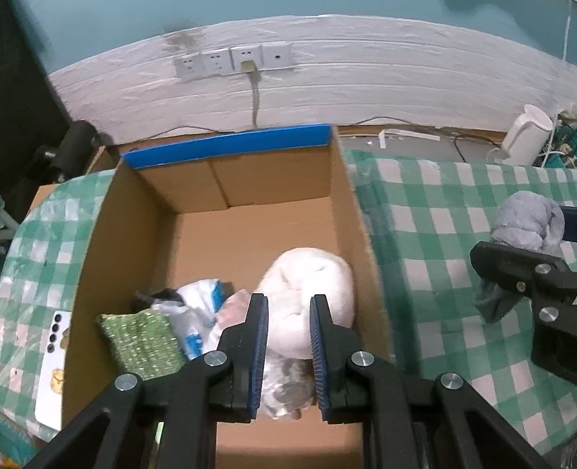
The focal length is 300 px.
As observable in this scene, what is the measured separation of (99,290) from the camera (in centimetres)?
21.7

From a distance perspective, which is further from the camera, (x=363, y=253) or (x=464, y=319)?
(x=464, y=319)

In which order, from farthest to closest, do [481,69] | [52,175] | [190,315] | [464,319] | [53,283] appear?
1. [52,175]
2. [481,69]
3. [53,283]
4. [464,319]
5. [190,315]

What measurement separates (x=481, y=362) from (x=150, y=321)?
12.49 inches

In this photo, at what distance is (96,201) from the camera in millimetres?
372

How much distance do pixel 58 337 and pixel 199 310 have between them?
8.75 inches

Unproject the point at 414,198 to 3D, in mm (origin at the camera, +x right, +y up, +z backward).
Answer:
(153, 42, -332)

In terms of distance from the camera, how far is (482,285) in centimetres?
12.3

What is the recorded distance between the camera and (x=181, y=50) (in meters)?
0.67

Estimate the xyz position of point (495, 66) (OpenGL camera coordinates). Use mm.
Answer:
(648, 516, -636)

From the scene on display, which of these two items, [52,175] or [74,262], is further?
[52,175]

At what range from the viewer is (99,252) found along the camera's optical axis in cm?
22.4

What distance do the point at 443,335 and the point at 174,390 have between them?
266 mm

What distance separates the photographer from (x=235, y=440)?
0.22 m

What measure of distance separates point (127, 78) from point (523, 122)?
1.21 metres

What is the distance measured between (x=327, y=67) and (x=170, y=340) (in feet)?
2.57

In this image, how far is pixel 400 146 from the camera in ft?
2.92

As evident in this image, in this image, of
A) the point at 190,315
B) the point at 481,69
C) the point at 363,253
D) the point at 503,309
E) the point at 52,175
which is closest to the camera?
the point at 503,309

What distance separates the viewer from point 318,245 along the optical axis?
1.047ft

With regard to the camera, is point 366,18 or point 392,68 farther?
point 392,68

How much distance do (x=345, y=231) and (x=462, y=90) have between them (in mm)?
831

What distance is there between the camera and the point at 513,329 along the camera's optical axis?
0.833 feet

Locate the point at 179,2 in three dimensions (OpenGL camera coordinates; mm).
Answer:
(-278, 589, -538)
